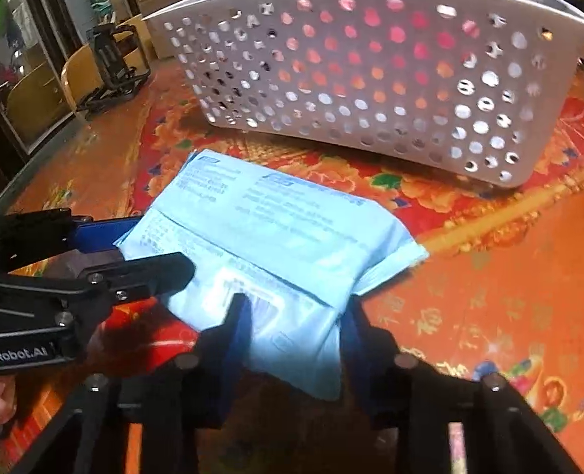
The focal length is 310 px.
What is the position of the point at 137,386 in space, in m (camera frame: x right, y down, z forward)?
(-0.042, 0.041, 0.069)

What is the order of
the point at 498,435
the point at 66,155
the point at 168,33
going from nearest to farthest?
the point at 498,435 < the point at 168,33 < the point at 66,155

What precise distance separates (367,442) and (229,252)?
4.07 inches

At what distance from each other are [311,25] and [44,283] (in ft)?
0.550

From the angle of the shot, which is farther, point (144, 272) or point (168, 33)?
point (168, 33)

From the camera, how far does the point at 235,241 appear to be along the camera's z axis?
0.448ft

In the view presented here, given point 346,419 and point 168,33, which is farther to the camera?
point 168,33

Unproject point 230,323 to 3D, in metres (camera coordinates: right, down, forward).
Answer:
(-0.021, 0.029, 0.100)

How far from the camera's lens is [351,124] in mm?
176

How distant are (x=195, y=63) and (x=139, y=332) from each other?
0.609 feet

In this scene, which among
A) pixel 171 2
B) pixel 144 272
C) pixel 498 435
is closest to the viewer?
pixel 498 435

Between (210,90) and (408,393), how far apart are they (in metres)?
0.228

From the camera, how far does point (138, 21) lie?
0.514m

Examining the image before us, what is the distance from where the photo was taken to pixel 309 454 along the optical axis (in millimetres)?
105

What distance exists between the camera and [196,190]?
0.159 metres

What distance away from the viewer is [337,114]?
0.571 feet

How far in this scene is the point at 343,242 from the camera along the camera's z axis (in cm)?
12.2

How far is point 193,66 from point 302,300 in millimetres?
186

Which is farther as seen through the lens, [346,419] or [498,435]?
[346,419]

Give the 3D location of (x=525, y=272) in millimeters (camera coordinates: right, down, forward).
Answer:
(127, 21, 131)

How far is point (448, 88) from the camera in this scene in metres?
0.122

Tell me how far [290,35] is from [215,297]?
137mm

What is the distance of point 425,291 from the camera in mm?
140
